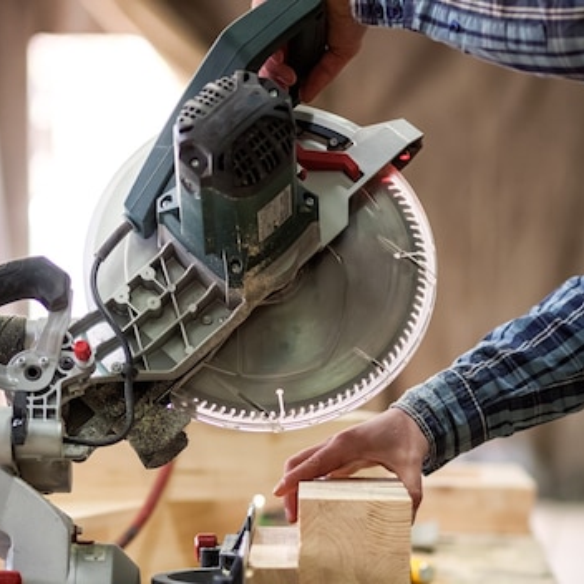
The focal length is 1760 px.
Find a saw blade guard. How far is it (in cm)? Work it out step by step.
Pixel: (302, 302)
Opposite edges: (107, 369), (425, 219)
Size in pixels = sqrt((425 - 107)^2 + (369 - 219)^2) = 352 px
Actual size: about 30.4 cm
Depth = focal length * actual size / size in pixels = 1760 * 30.4 / 352 = 152.0 cm
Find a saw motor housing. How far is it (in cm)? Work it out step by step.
Pixel: (236, 176)
Opposite edges: (234, 287), (238, 72)
Size in pixels = sqrt((238 - 234)^2 + (287 - 72)^2) = 215 px
Actual size: about 17.5 cm
Depth = focal length * actual size / size in pixels = 1760 * 17.5 / 215 = 143.3 cm
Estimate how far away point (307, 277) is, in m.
1.522
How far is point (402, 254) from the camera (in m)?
1.543
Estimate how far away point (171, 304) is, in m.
1.469
